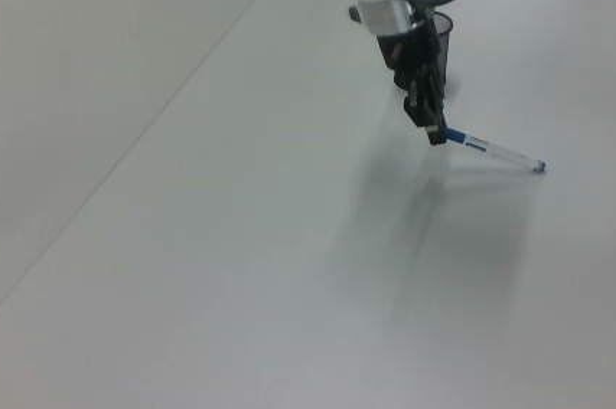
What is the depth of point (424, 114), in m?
1.115
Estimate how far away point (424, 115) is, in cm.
111.9
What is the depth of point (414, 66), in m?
1.102
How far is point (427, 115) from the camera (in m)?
1.118
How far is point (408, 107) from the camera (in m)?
1.107
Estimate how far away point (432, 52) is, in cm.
109.9
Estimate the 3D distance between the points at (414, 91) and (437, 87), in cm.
6.2
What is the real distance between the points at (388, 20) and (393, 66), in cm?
7.0
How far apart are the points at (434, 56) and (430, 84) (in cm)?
4.0
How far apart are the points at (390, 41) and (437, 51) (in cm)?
6.4
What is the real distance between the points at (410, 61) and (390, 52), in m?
0.028
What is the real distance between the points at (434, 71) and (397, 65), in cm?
6.5
